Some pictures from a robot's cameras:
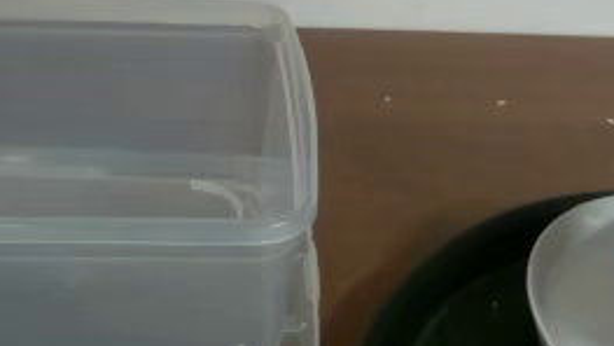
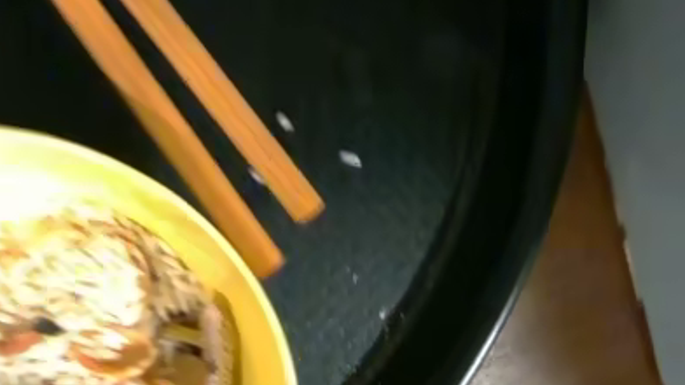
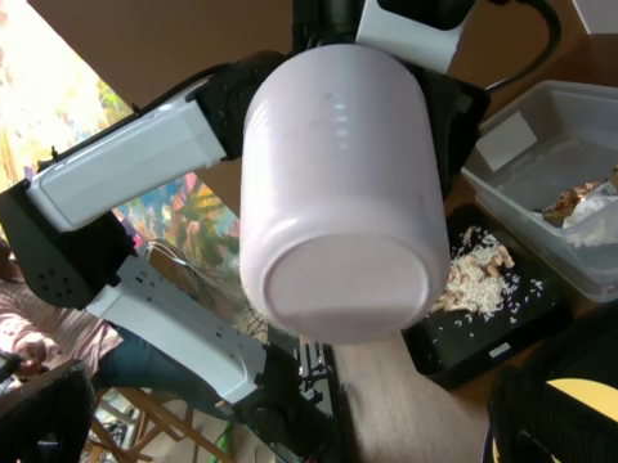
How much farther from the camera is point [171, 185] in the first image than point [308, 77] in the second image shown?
25.0 cm

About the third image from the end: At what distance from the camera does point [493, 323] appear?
34.4 cm

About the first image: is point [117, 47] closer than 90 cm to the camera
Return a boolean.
true

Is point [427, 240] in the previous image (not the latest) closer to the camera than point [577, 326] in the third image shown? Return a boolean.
true

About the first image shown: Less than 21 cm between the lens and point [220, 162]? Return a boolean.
false

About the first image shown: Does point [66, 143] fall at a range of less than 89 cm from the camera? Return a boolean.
true

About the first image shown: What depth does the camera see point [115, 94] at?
40.0 cm

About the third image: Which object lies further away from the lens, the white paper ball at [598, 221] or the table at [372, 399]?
the table

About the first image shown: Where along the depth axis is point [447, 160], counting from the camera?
46.7 cm

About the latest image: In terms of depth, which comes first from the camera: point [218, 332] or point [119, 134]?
point [119, 134]

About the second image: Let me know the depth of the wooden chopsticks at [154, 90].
12.2 cm

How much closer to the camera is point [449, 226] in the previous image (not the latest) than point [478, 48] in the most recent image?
73.8 cm

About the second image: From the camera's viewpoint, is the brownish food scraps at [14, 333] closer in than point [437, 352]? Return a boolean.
true

